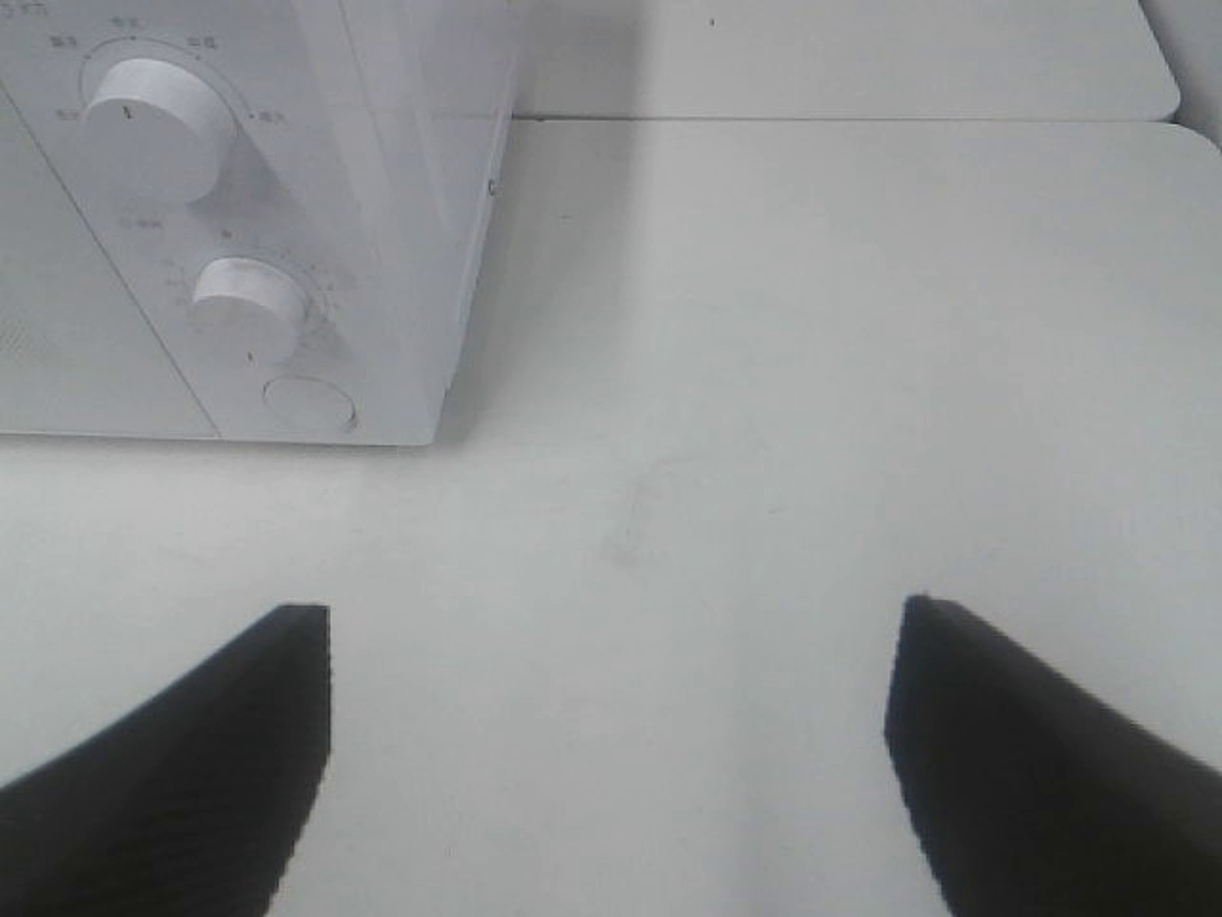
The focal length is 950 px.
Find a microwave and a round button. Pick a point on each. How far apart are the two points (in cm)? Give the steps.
Microwave: pixel (249, 190), depth ≈ 29.9 cm
Round button: pixel (159, 125), depth ≈ 26.0 cm
Gap across the image ≈ 1.3 cm
Depth gap = 29.9 - 26.0 = 3.9 cm
Total distance = √(gap across the image² + depth gap²) = √(1.3² + 3.9²) = 4.1 cm
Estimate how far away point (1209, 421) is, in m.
0.422
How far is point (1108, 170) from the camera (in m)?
0.522
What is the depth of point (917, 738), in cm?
11.2
